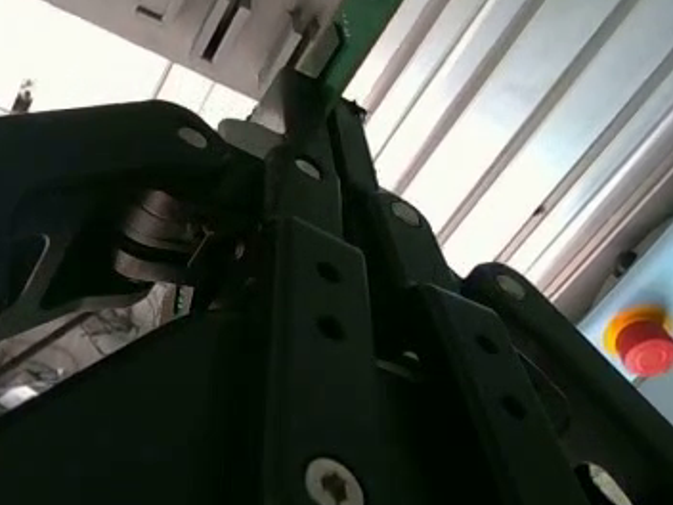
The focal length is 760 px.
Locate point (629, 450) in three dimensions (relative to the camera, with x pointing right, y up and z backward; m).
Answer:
(0.038, -0.026, -0.107)

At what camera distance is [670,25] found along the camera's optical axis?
372 mm

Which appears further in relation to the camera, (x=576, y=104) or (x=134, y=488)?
(x=576, y=104)

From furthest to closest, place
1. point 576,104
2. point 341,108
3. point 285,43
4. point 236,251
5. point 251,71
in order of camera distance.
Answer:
point 576,104 → point 251,71 → point 285,43 → point 341,108 → point 236,251

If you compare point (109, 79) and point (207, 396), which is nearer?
point (207, 396)

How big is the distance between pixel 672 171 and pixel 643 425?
13.76 inches

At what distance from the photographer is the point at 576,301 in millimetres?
472

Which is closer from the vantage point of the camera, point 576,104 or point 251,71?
point 251,71

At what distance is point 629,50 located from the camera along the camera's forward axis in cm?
37.8

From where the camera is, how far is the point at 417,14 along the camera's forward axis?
0.36 metres

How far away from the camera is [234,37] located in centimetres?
33.0

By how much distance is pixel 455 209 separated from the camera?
43.1 cm

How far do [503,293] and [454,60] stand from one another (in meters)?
0.27

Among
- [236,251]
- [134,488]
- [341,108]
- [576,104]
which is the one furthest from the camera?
[576,104]

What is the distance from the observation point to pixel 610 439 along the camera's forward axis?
11.0 centimetres

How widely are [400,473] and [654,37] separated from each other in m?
0.35

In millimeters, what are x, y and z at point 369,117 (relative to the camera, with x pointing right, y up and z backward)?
(17, 70, -393)

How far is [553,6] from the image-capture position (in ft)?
1.19

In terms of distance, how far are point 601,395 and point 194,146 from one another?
6.8 cm

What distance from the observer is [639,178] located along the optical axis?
42.4 centimetres

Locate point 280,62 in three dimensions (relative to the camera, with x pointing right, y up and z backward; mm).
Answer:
(-26, 87, -338)

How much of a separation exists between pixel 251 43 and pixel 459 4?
0.332ft
